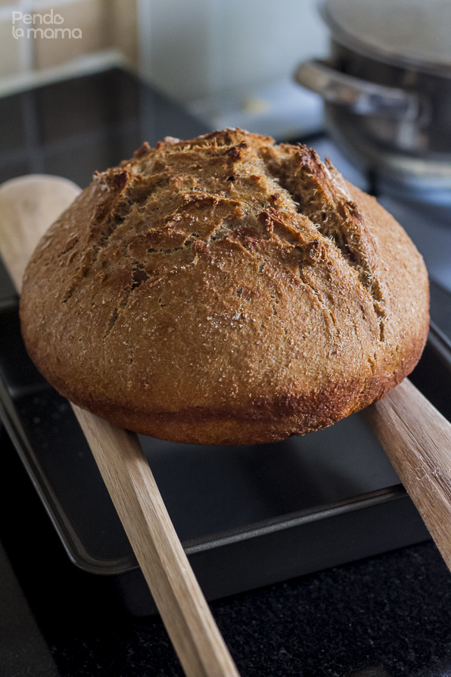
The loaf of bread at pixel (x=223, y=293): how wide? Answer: 207 mm.
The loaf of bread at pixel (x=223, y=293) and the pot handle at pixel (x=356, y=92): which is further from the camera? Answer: The pot handle.
